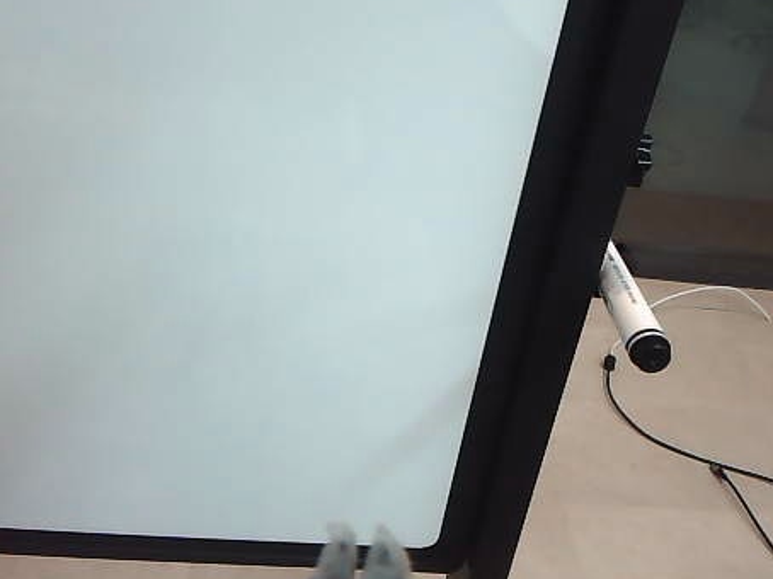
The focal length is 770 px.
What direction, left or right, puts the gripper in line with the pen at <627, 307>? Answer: From what I can see, right.
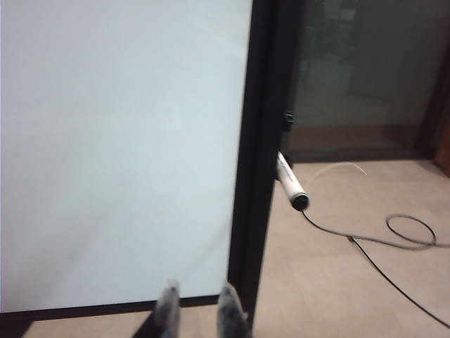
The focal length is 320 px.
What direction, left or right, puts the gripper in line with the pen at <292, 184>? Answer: From what I can see, right.
